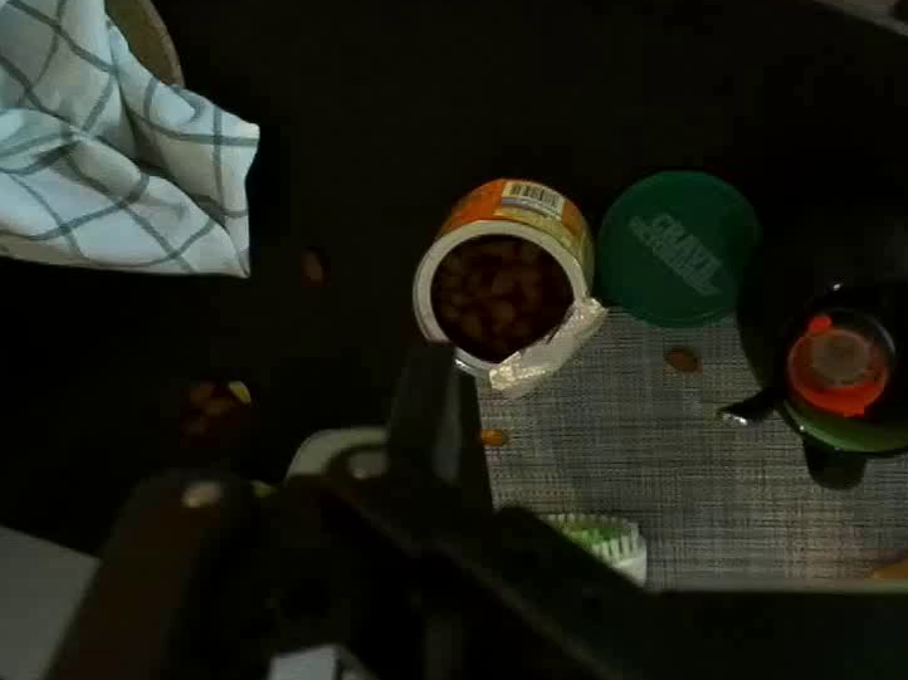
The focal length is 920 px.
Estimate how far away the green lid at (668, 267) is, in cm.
52.0
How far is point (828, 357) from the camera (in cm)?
37.5
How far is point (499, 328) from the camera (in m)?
0.469
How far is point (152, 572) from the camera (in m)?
0.094
